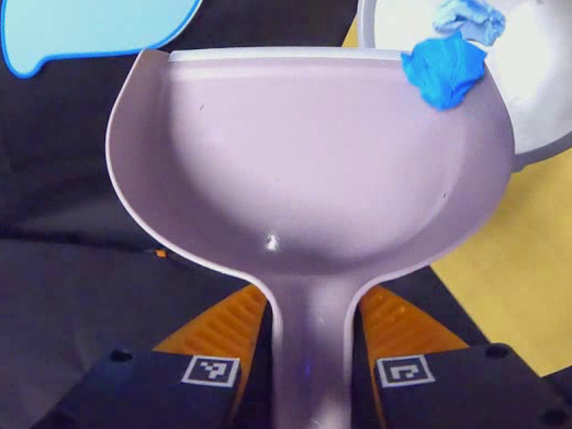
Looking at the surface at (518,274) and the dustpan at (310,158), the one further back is the surface at (518,274).
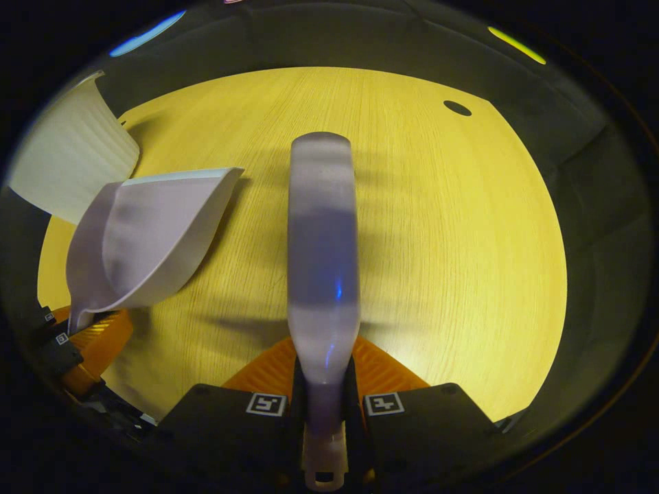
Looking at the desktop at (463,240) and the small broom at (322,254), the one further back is the desktop.
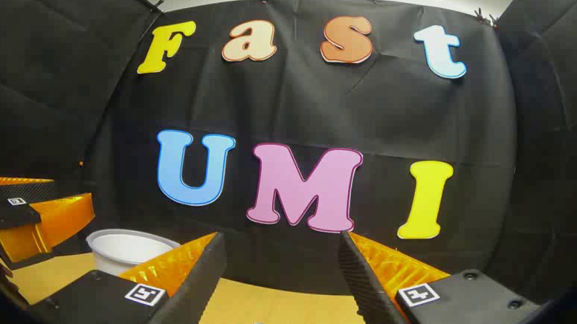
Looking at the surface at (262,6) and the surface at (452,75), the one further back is the surface at (262,6).
